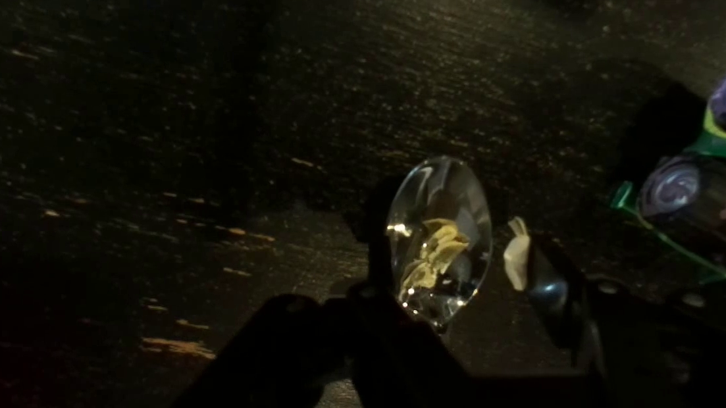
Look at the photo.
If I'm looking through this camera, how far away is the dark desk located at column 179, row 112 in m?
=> Its depth is about 0.171 m.
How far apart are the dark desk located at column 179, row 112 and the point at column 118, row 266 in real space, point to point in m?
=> Estimated: 0.061 m.
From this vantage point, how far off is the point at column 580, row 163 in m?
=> Estimated at 0.192 m.
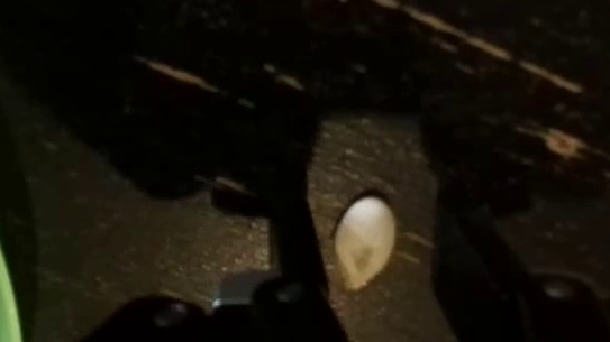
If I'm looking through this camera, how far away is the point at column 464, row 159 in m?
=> Its depth is about 0.171 m.
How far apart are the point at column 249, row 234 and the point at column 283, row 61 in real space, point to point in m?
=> Estimated: 0.038 m.
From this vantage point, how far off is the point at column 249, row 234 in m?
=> Estimated at 0.174 m.
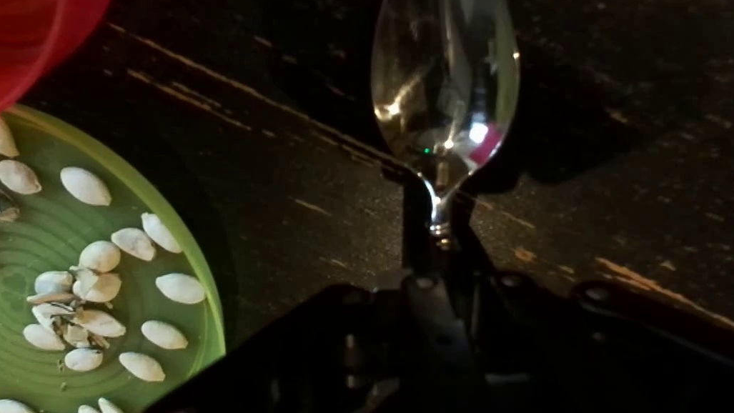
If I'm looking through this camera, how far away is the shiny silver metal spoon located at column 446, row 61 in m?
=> Its depth is about 0.147 m.
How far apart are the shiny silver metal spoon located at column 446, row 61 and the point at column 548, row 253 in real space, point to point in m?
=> Estimated: 0.082 m.
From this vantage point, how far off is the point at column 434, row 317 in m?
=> Estimated at 0.108 m.
